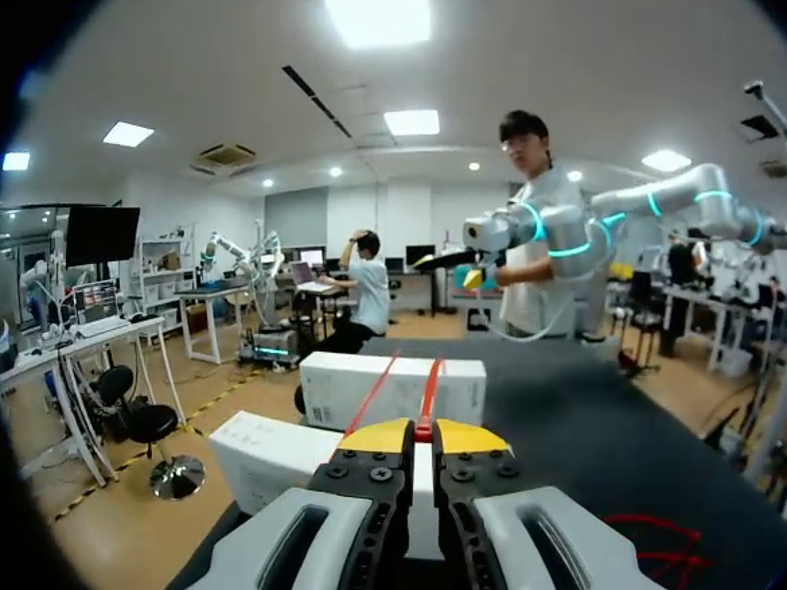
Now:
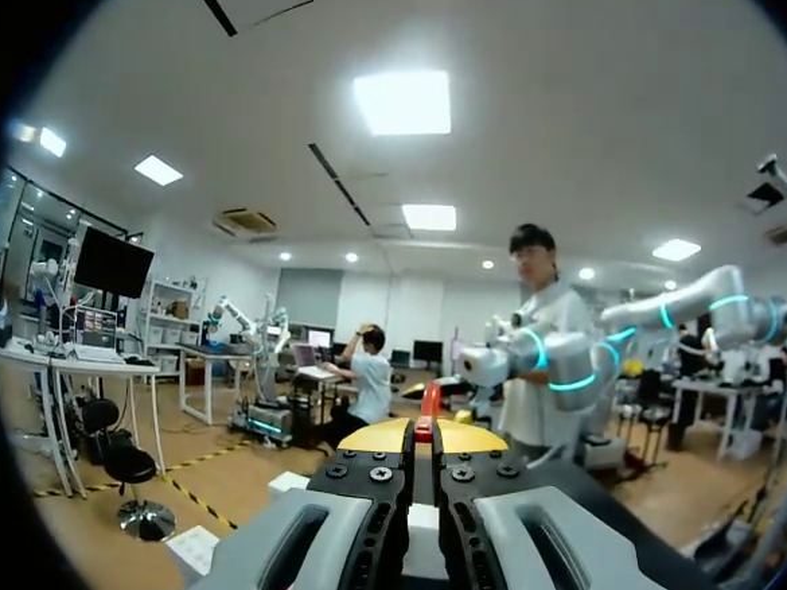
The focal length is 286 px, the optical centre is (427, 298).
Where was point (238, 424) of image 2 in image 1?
[246, 356]
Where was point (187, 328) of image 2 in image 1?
[181, 277]
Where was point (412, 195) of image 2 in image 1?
[393, 104]
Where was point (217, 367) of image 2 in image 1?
[217, 307]
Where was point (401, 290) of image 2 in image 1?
[389, 197]
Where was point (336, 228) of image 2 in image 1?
[318, 145]
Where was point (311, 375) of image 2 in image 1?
[310, 290]
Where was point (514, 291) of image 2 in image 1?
[503, 192]
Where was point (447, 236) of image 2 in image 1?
[431, 140]
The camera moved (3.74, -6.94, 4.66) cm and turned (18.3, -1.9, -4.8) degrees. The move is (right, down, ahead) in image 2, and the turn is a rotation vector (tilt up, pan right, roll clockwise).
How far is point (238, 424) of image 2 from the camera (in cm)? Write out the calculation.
In image 1: (246, 356)
Lens distortion: too large to triangulate
Depth by eye: about 216.9 cm
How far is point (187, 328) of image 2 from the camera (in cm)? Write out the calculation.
In image 1: (181, 277)
Lens distortion: too large to triangulate
Depth by eye: about 347.8 cm
